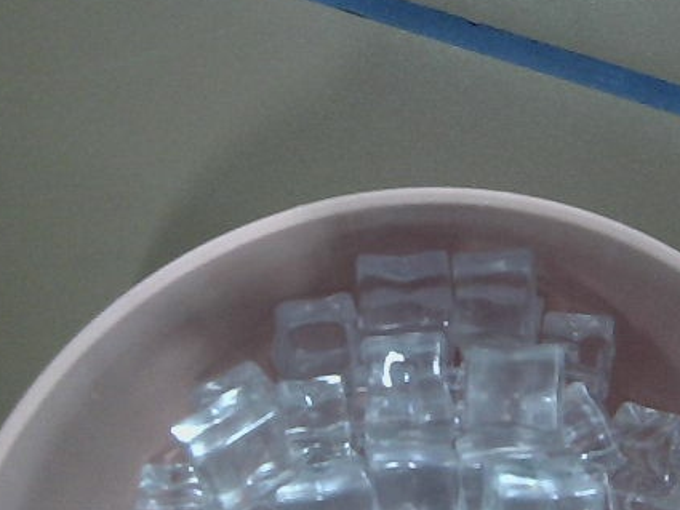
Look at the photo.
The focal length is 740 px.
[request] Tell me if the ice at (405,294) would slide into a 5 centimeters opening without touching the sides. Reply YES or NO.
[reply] YES.
